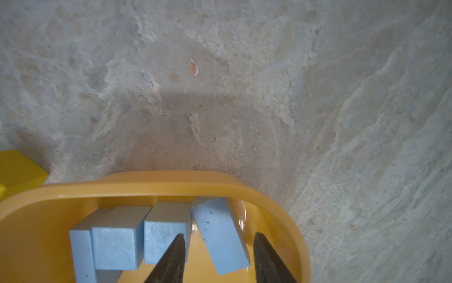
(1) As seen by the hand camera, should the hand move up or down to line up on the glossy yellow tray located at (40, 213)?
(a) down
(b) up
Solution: b
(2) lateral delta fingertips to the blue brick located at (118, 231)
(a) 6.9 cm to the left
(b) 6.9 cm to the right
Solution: a
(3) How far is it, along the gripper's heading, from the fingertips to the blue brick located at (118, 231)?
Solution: 0.9 cm
